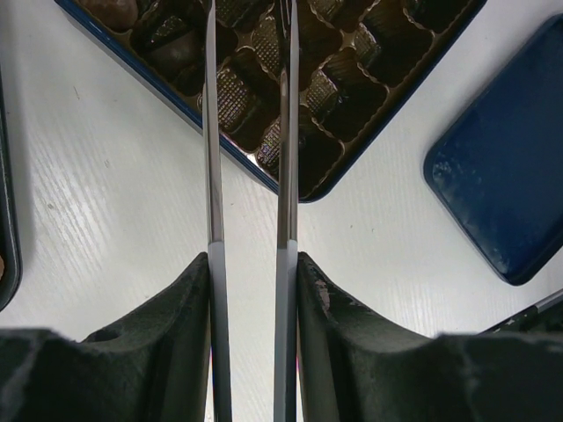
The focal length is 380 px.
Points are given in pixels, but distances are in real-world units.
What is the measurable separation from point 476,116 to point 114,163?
0.28m

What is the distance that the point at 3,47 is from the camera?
196mm

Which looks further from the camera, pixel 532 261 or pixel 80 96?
pixel 532 261

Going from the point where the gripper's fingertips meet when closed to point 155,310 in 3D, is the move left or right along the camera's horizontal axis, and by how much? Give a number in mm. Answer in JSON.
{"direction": "left", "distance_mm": 19}

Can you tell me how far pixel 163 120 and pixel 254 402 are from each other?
0.789ft

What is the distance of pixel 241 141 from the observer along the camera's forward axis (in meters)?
0.20

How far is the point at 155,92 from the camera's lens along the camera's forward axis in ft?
0.75

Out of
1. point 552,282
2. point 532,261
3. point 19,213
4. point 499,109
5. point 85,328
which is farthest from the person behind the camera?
point 552,282

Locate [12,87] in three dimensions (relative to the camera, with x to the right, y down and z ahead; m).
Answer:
(-0.150, -0.069, 0.202)

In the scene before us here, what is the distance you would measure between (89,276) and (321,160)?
0.17m

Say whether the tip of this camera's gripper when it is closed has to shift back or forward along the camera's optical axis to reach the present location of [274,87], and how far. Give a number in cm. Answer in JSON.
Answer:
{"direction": "forward", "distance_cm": 6.9}

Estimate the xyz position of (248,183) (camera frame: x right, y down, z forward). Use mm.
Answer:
(-24, -19, 267)

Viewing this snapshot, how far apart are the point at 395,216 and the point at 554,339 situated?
0.29m

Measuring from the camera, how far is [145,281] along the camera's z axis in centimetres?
25.8

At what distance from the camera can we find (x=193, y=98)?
19.0cm

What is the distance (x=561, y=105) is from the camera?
0.35 meters

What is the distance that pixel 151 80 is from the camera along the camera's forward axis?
176mm

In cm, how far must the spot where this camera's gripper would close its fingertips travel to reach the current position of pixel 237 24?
12.7

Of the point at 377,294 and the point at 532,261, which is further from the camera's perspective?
the point at 532,261

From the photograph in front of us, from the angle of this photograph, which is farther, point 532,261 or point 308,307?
point 532,261

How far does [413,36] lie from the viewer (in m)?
0.24

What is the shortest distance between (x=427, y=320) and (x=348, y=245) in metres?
0.12

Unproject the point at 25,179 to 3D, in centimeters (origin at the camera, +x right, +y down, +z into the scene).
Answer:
(-15.2, -1.9, 21.6)

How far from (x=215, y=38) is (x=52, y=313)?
20.2 centimetres

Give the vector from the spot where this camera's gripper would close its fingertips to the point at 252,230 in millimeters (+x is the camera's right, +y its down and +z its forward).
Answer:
(-11, -5, 129)

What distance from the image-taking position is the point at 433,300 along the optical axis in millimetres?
361

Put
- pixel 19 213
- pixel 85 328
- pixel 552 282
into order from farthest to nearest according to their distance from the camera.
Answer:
pixel 552 282 → pixel 85 328 → pixel 19 213
